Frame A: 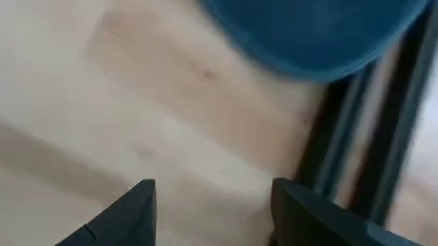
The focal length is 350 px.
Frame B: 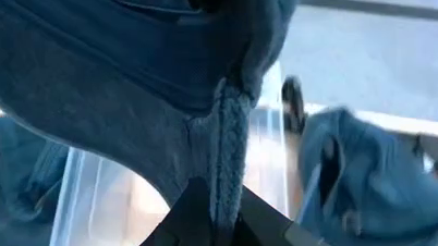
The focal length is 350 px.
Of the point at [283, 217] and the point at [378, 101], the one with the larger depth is the point at [378, 101].
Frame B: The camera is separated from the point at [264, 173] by 18.1 in.
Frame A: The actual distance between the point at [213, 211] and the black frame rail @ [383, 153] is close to 5.5 in.
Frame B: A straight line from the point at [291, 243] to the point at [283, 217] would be 0.5 in long.
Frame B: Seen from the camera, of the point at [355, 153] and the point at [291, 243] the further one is the point at [355, 153].
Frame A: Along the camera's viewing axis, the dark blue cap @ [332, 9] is 9.7 in out.
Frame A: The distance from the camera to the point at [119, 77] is 7.6 in.
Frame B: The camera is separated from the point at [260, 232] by 2.8 in.
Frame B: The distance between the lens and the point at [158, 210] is 16.6 in.
